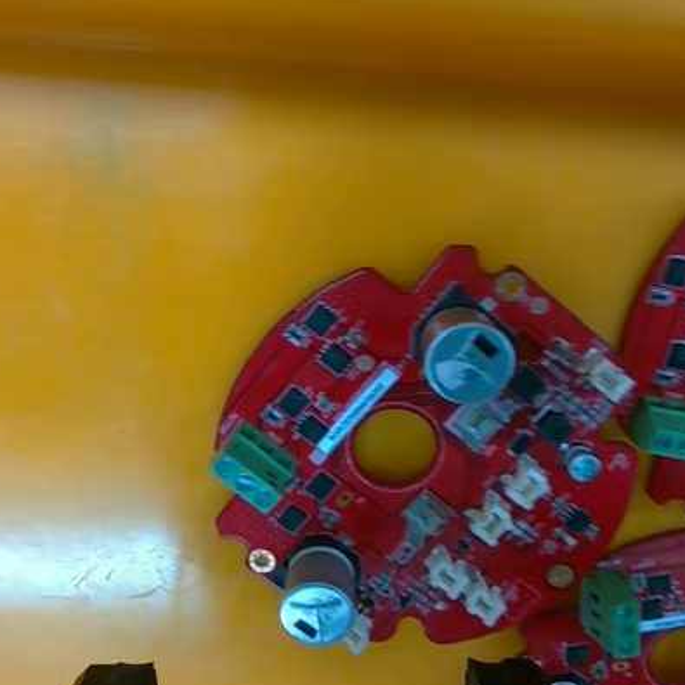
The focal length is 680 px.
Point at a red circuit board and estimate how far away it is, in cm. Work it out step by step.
Position in the image: (368, 330)
Edge pixels: (276, 327), (576, 577)
Size in pixels = sqrt((576 - 276)^2 + (577 - 327)^2) = 391 px
Actual size ≈ 9.0 cm
Depth = focal length * actual size / size in pixels = 680 * 9.0 / 391 = 15.7 cm
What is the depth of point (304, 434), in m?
0.150
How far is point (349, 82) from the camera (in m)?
0.128
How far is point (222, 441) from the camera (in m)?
0.152
